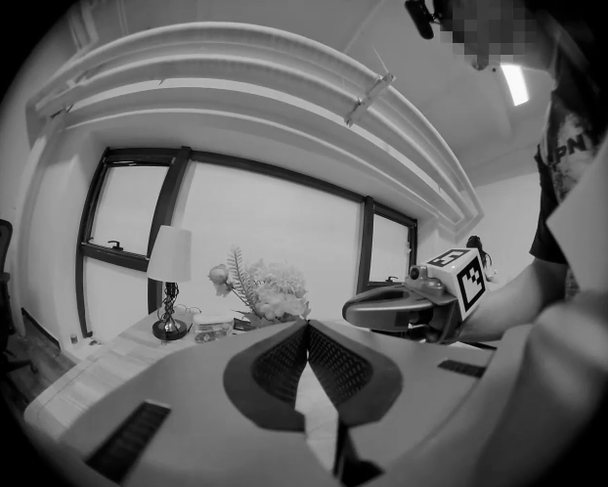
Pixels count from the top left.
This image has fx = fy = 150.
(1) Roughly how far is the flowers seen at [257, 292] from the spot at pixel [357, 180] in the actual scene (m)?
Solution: 1.182
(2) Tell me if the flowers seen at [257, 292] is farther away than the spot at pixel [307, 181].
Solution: No
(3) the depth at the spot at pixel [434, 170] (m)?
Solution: 0.968
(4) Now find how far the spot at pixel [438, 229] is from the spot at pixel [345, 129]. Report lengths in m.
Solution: 1.577
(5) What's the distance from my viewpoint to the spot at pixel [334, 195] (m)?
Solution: 1.254
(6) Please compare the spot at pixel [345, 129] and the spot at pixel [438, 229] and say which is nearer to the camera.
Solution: spot at pixel [345, 129]
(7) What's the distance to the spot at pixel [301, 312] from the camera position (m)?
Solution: 0.207
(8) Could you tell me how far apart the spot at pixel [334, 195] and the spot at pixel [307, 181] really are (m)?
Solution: 0.280
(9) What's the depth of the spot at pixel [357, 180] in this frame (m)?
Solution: 1.107
